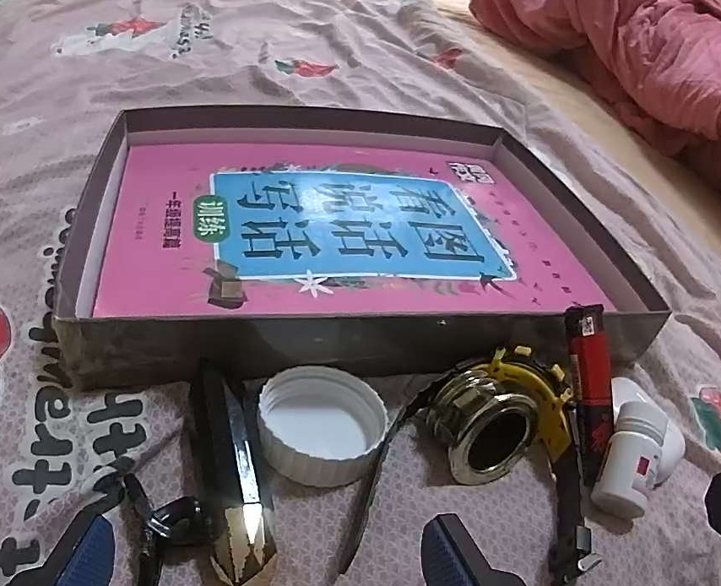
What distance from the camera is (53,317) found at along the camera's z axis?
0.557 feet

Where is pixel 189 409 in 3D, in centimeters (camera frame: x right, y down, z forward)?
(-6.5, 4.4, 18.9)

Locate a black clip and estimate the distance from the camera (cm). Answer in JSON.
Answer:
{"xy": [167, 526], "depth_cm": 15.0}

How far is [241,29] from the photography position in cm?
62.1

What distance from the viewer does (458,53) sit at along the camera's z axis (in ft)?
2.213

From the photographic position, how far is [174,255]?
255 mm

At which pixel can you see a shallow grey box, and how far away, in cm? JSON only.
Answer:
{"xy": [349, 349], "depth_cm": 21.1}

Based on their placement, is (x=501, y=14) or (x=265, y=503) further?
(x=501, y=14)

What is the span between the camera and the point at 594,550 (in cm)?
18.1

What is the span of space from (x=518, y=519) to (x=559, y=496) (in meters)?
0.022

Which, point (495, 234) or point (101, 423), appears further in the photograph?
point (495, 234)

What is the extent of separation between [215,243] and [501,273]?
162mm

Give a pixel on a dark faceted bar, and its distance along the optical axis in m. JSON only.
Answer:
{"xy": [230, 480], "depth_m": 0.162}

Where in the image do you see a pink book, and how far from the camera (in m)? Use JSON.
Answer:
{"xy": [332, 235], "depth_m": 0.292}

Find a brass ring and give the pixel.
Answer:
(492,425)

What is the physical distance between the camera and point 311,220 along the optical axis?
0.985 ft

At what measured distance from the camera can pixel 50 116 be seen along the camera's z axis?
37.3 cm

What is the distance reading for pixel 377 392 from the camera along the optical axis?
0.725 feet

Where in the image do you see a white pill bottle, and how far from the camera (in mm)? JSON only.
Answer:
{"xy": [631, 467], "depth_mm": 190}

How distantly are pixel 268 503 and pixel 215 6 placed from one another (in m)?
0.774

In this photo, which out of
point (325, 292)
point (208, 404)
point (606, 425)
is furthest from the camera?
point (325, 292)

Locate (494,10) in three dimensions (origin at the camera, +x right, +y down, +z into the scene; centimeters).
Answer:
(32.0, -64.1, 102.9)

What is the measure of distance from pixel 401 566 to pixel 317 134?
0.310 metres
